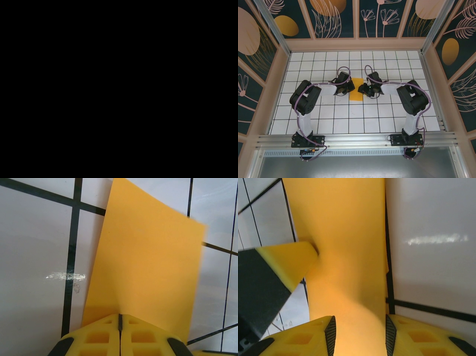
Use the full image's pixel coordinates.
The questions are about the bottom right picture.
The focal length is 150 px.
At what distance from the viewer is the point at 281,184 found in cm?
13.4

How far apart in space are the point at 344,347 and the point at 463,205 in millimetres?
132

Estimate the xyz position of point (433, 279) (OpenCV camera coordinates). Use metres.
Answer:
(0.036, 0.005, 0.069)

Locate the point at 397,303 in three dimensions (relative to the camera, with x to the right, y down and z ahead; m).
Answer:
(0.024, 0.021, 0.086)

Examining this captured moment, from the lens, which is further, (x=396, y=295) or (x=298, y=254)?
(x=298, y=254)

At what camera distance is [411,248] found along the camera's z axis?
72 mm

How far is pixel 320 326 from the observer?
0.07 m

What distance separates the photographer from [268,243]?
0.19 meters

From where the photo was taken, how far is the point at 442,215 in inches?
2.38

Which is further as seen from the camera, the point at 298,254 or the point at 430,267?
the point at 298,254

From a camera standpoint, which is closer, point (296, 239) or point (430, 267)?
point (430, 267)

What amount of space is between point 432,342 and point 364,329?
0.06 metres

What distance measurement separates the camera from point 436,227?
0.207ft

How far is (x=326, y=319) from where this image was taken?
82mm

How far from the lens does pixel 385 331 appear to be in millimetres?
93

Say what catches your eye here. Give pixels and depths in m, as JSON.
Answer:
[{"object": "paper", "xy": [346, 233], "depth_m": 0.097}]

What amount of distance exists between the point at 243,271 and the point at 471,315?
0.12 m

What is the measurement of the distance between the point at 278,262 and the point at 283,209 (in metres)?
0.08
